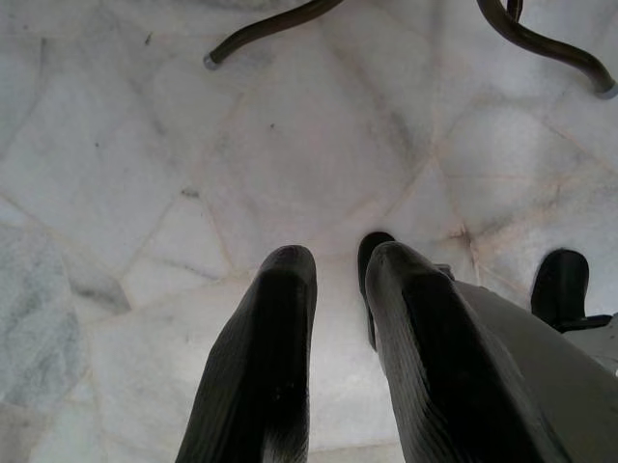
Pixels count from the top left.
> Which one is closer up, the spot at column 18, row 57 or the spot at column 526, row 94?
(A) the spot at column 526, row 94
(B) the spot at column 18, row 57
(A) the spot at column 526, row 94
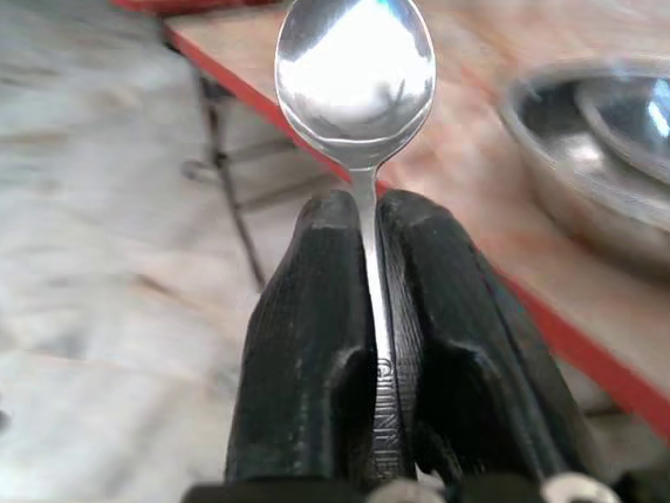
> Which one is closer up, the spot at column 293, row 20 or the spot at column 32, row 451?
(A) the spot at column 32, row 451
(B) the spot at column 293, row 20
(B) the spot at column 293, row 20
